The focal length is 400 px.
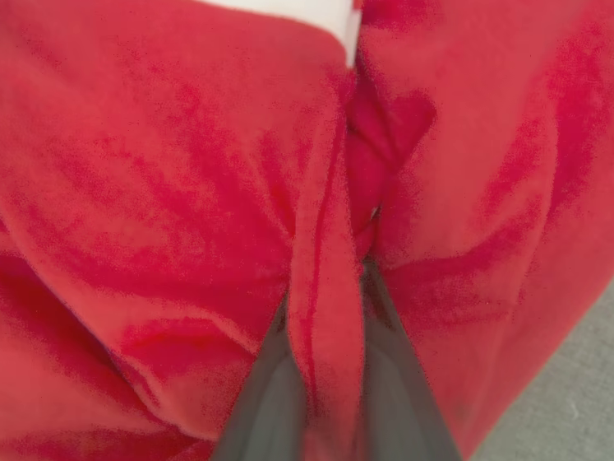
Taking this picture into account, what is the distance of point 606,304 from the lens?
0.119 meters

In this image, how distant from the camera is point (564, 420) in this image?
120 mm

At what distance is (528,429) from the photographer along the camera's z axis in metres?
0.121

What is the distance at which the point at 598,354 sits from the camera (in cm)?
11.9

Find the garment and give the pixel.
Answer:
(144, 202)

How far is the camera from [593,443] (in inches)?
4.65

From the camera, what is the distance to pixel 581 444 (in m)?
0.119
